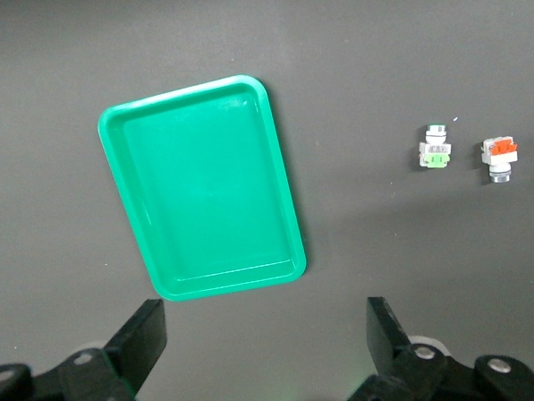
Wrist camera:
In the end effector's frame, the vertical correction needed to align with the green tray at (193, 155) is 8.3 cm up.
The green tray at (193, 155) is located 42.5 cm from the end effector's fingertips.
